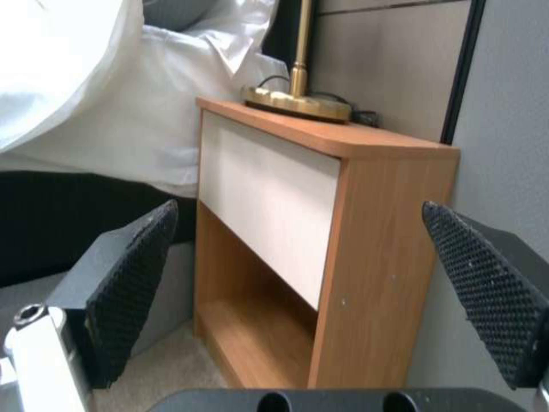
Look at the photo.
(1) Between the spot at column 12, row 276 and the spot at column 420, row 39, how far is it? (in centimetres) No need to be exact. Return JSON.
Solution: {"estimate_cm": 68}
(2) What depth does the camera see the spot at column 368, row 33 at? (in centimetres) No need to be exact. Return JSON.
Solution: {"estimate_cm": 51}
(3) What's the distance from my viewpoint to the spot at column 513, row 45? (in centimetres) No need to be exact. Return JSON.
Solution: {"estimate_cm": 36}
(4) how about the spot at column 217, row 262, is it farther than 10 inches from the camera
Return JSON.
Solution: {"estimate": true}
